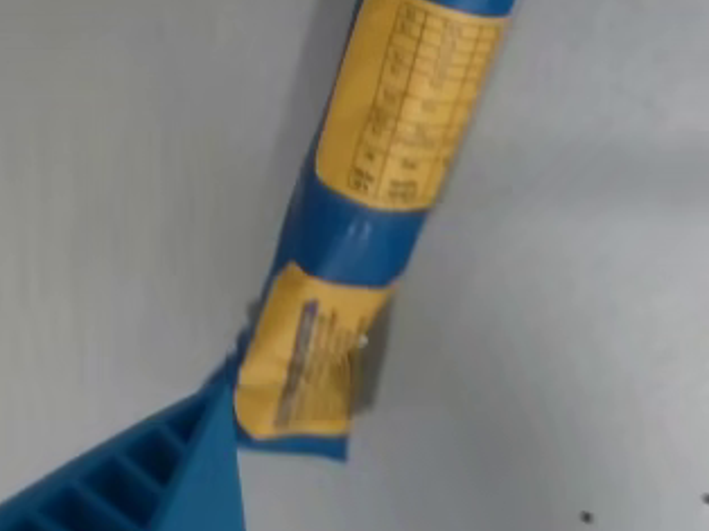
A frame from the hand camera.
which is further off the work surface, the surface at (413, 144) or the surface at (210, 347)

The surface at (413, 144).

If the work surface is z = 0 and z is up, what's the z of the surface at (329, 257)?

3.4 cm.

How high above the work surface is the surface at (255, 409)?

3.0 cm.

